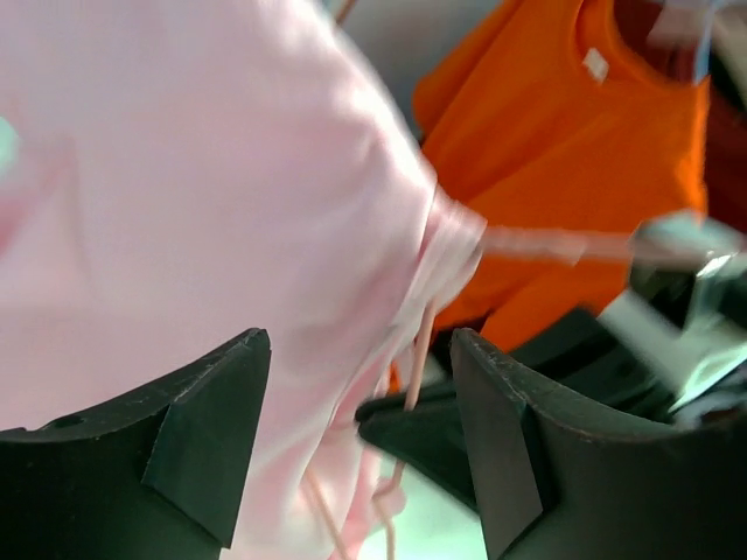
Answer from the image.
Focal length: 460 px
Question: If this photo were printed on thin paper and viewed from the front, which side would the small label at (x=595, y=63) be on, left or right?
a: right
b: left
Answer: a: right

Question: To reach the small label at (x=595, y=63) from the image centre, should the gripper move towards or away from the image's right edge?
a: away from
b: towards
Answer: b: towards

